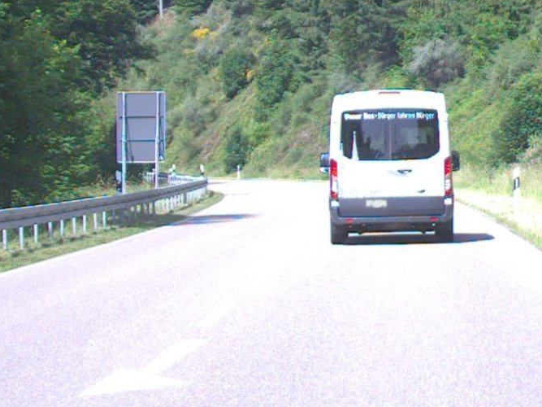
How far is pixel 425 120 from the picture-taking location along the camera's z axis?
144 feet

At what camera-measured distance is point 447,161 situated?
43.7m

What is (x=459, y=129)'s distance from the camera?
43.7 meters

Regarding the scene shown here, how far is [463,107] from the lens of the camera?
43679mm

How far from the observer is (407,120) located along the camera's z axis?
43.8 meters

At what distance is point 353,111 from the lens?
4375 centimetres
